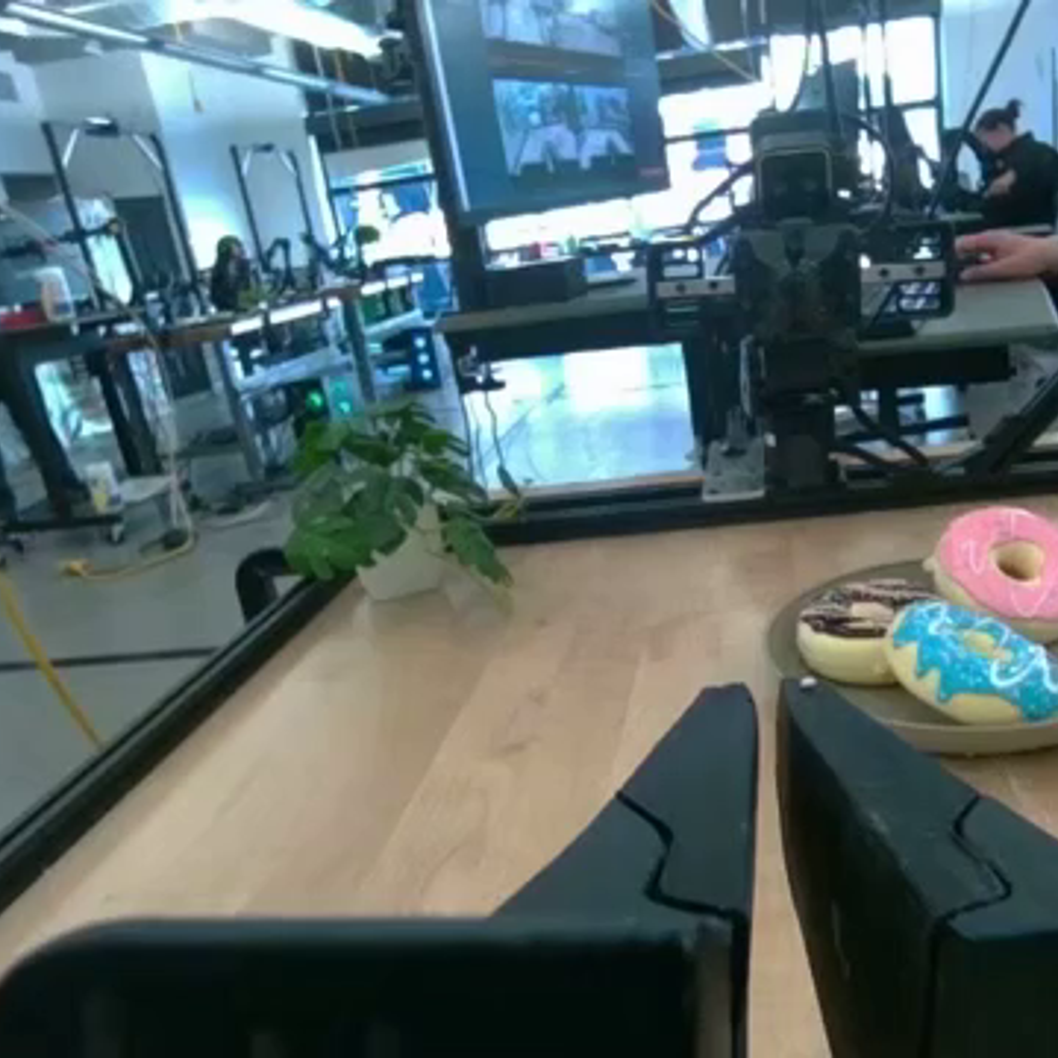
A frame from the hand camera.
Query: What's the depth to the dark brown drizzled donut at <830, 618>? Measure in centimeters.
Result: about 48.7 cm
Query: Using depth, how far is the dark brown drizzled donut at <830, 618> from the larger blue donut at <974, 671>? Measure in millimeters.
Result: about 104 mm
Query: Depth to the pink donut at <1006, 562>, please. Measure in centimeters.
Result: about 49.4 cm
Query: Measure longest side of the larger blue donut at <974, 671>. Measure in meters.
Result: about 0.078 m
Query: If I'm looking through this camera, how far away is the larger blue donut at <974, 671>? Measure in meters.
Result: about 0.395 m
